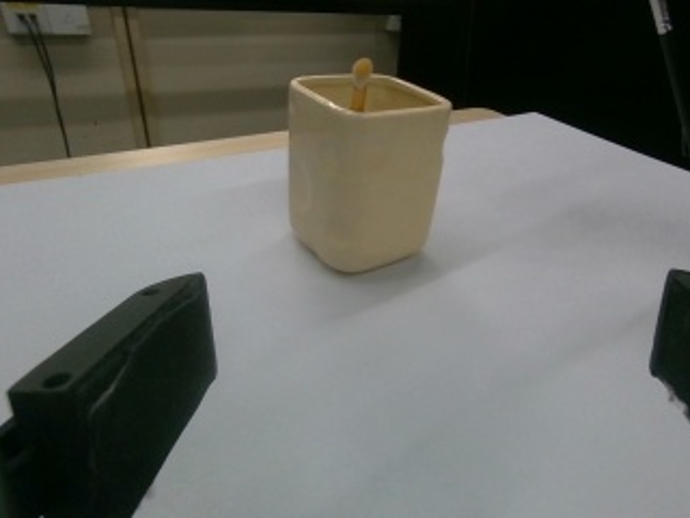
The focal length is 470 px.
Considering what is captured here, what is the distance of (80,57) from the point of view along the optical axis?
4.162 feet

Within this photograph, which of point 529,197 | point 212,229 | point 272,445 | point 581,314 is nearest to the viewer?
point 272,445

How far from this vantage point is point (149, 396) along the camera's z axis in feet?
0.228

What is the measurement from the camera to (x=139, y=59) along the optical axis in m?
1.357

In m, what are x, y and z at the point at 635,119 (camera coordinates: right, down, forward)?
(0.686, -0.329, 1.040)

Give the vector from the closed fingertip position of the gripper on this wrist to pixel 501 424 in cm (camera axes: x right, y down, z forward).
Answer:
(5.5, 7.3, 10.8)

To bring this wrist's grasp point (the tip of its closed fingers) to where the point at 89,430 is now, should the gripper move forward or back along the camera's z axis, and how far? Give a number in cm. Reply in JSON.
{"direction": "back", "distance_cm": 5.3}

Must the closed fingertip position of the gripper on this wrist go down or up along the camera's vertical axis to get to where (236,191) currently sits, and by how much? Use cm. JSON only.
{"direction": "up", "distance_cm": 6.4}

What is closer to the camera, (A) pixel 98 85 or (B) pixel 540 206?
(B) pixel 540 206

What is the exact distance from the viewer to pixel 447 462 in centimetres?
20.2

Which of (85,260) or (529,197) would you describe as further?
(529,197)

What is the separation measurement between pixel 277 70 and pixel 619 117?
108.1cm

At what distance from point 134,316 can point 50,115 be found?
1471 mm

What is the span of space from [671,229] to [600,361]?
224 mm

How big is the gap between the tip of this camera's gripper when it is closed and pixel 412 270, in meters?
0.214

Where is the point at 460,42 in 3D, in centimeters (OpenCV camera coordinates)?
(36.2, -67.7, 142.5)

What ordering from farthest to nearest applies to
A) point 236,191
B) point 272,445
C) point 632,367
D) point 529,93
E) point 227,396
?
point 529,93 → point 236,191 → point 632,367 → point 227,396 → point 272,445

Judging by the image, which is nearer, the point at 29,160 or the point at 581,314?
the point at 581,314

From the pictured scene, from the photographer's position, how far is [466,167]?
487 millimetres

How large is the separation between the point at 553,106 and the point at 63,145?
134.9 centimetres

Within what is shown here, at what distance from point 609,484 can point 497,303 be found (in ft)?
0.412

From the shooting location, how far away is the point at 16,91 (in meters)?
1.221

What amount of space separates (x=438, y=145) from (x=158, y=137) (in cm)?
140.0

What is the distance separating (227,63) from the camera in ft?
4.915

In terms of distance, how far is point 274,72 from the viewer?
1.599 meters

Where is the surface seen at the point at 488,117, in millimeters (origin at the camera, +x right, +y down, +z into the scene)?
(224, -220, 708)

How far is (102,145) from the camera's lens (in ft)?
4.623
